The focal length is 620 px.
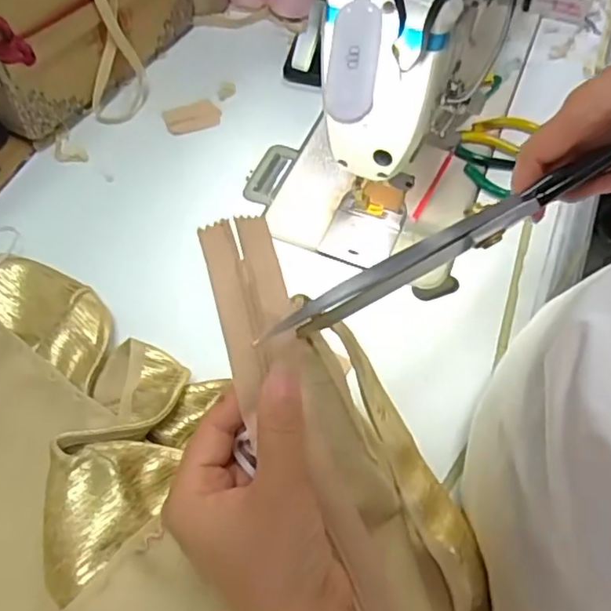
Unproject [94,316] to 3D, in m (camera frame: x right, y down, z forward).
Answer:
(-0.166, 0.009, 0.487)

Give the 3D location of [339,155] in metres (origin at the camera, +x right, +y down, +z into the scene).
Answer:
(0.028, -0.124, 0.516)

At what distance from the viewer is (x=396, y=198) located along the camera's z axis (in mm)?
588

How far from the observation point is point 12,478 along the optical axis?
427 millimetres

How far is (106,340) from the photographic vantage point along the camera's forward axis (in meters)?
0.479

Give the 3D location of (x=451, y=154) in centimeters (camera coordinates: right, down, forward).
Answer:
(14.8, -15.2, 63.2)

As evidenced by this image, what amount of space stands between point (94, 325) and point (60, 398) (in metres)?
0.063

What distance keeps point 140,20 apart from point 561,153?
0.475 meters

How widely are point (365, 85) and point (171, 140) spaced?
31.0 centimetres

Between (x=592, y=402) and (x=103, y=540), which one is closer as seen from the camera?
(x=592, y=402)

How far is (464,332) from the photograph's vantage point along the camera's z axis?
510mm

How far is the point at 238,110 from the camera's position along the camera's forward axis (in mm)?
654

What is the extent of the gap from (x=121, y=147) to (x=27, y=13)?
0.439 ft

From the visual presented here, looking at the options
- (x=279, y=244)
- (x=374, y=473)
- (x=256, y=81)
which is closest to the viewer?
(x=374, y=473)

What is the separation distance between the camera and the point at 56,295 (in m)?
0.502

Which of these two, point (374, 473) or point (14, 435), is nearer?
point (374, 473)

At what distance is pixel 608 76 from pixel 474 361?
241 mm

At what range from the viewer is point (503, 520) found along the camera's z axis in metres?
0.351

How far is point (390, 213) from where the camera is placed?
0.587m

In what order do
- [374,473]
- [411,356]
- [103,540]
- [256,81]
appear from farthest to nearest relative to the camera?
1. [256,81]
2. [411,356]
3. [103,540]
4. [374,473]

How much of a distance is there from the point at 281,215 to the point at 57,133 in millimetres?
248

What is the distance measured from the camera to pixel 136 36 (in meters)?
0.643

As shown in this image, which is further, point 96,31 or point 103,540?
point 96,31
